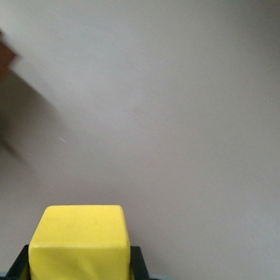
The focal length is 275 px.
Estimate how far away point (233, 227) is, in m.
0.413
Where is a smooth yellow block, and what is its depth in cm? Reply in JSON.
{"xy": [79, 263], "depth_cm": 13.1}
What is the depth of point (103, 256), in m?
0.131
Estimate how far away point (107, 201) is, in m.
0.422
